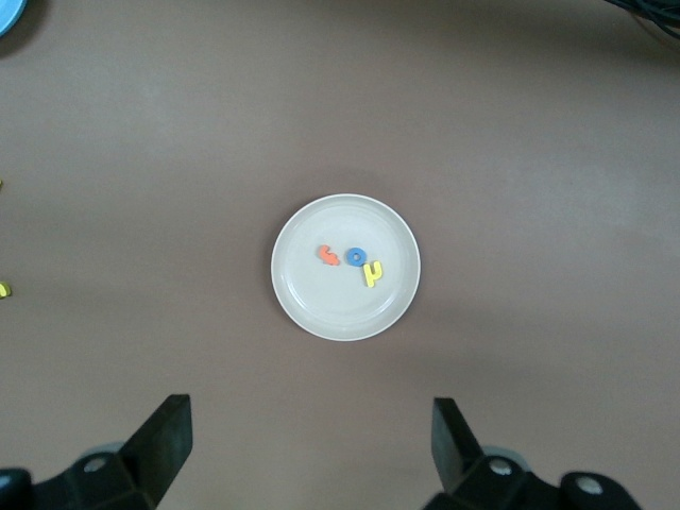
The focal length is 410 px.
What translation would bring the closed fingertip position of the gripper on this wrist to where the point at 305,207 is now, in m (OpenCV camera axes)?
(-0.037, -0.123, 0.367)

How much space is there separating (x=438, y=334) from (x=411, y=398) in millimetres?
105

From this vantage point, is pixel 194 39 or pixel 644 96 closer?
pixel 194 39

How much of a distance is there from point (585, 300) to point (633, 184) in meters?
0.177

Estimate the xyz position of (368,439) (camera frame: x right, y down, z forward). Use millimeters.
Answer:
(38, 272, 609)

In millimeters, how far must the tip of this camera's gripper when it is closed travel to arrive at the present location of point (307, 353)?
431

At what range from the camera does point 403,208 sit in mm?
564

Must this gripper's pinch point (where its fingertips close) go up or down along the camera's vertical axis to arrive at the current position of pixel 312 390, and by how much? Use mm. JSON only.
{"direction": "down", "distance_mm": 134}

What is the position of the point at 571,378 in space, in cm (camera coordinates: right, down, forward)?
(34.3, 18.4, 61.3)

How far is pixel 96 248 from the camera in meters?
0.547

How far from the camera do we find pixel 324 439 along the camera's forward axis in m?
0.606

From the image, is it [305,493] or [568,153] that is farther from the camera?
[305,493]

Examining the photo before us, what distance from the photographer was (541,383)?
611mm

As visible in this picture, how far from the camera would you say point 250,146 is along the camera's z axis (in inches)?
21.25

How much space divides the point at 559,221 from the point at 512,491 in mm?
561

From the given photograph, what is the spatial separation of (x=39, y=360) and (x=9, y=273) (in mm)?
126

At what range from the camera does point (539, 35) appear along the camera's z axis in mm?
540

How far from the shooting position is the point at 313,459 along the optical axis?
609 mm

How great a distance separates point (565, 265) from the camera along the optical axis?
588 millimetres

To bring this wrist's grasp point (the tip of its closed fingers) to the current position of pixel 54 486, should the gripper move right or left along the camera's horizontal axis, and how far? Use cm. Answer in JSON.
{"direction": "left", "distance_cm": 6.2}

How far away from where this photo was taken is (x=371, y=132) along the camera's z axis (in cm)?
54.6

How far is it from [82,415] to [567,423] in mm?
717

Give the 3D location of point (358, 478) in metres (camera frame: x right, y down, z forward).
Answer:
(0.024, 0.336, 0.618)

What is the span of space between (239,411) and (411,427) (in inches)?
10.01
